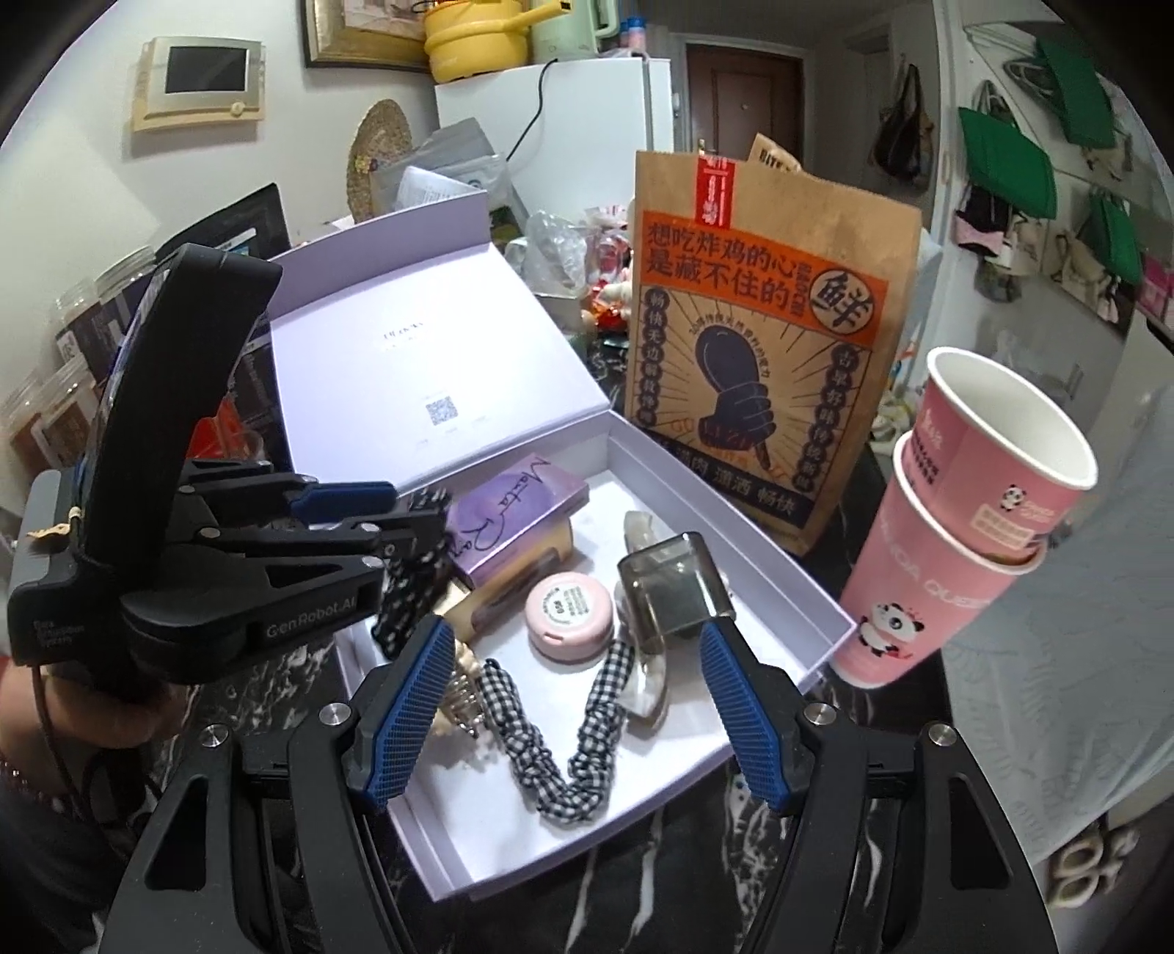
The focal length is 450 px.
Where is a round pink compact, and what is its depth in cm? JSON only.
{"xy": [569, 607], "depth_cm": 24.1}
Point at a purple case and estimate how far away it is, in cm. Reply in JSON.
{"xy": [515, 508], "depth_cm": 25.2}
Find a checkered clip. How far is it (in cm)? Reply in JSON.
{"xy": [569, 803], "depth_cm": 16.8}
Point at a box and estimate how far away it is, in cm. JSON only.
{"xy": [413, 352], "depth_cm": 31.0}
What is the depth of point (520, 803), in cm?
18.4
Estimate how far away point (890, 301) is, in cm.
15.9
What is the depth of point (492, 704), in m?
0.202
